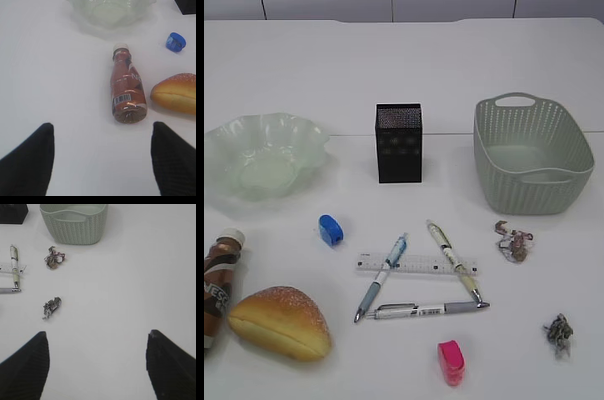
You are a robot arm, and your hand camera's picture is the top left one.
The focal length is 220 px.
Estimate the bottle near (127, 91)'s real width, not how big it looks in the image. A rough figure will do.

0.05 metres.

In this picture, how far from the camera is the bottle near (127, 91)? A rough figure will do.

0.36 metres.

